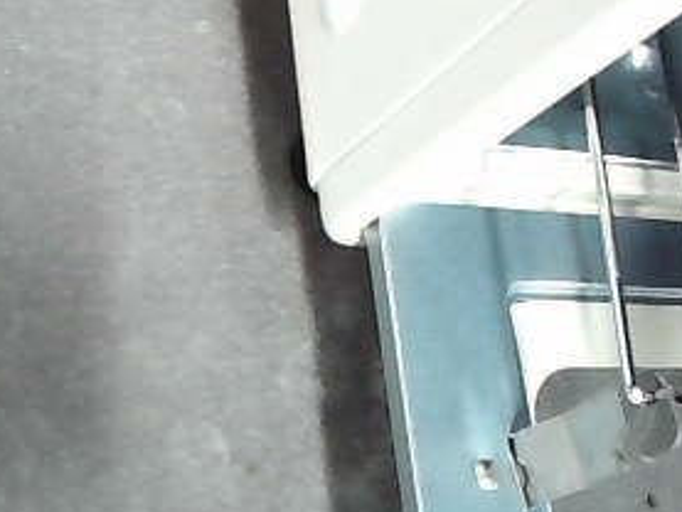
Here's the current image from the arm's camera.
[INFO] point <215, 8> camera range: 285 millimetres
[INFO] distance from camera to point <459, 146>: 212 millimetres
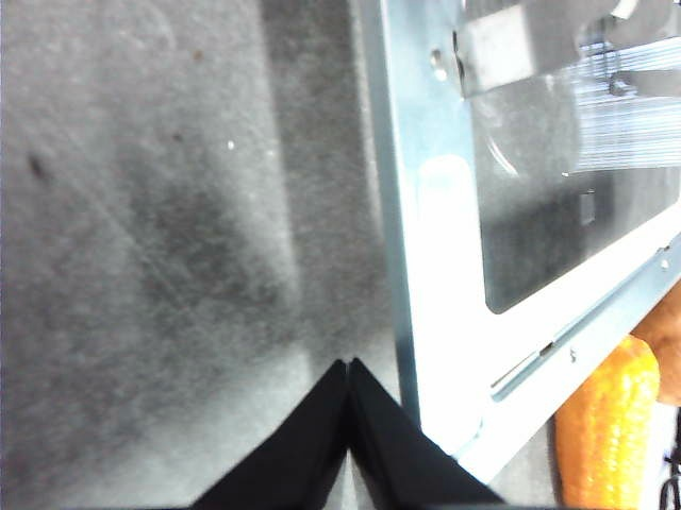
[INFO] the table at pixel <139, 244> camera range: 104 millimetres
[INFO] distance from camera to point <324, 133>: 138 millimetres
